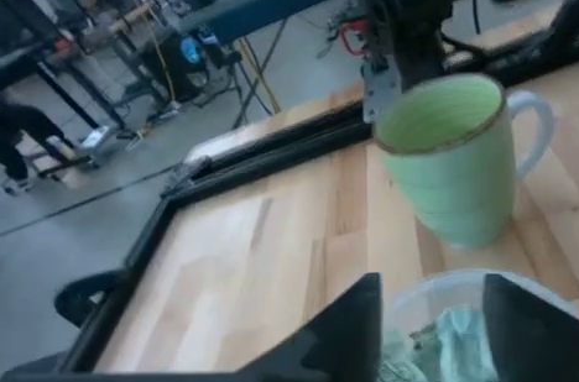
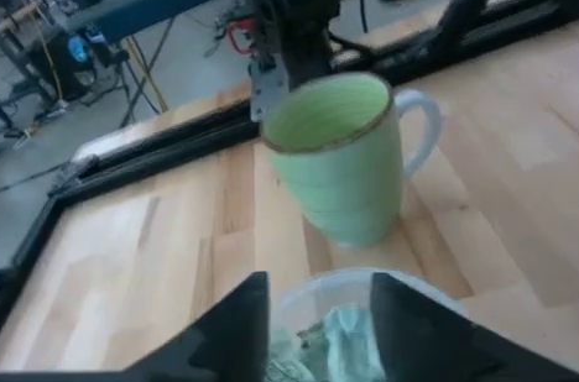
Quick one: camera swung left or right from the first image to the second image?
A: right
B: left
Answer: A
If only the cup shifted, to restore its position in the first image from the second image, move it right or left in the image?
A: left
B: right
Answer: B
